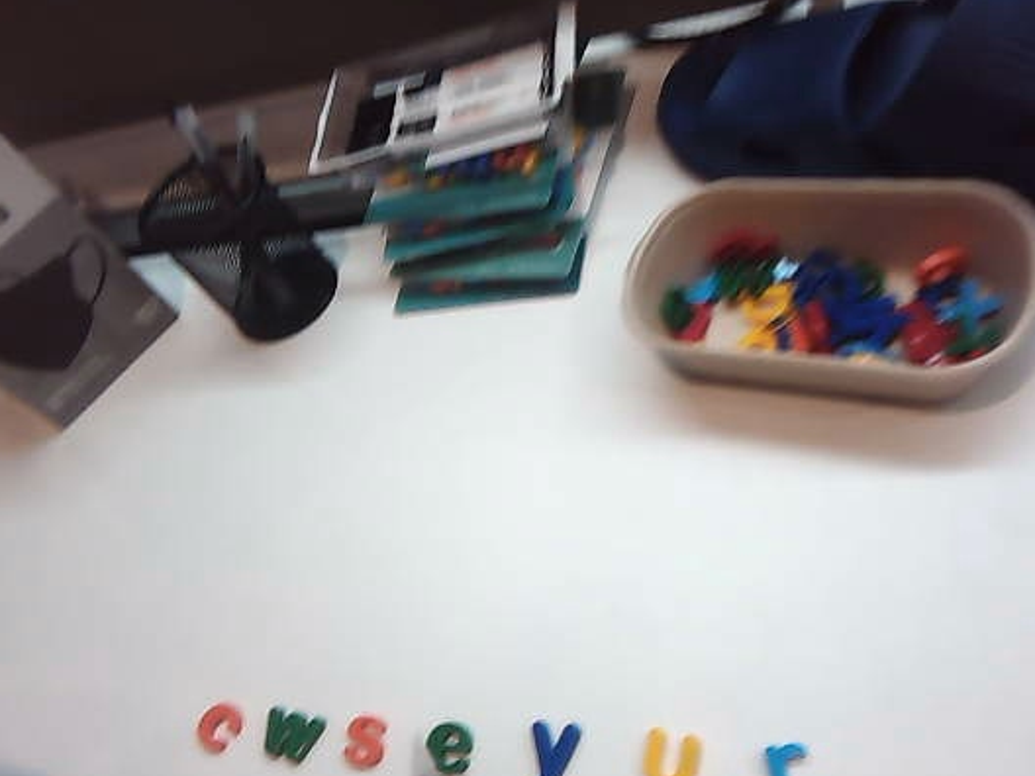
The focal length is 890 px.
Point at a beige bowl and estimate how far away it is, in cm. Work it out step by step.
Pixel: (881, 220)
Opposite edges: (833, 391), (836, 180)
Apparent size = √((836 − 833)² + (391 − 180)²) = 211 px
Actual size ≈ 11.1 cm
Distance = focal length × actual size ÷ apparent size = 890 × 11.1 ÷ 211 = 46.8 cm
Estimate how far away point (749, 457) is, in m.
0.44
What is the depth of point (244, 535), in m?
0.54
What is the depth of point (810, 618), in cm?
39.2
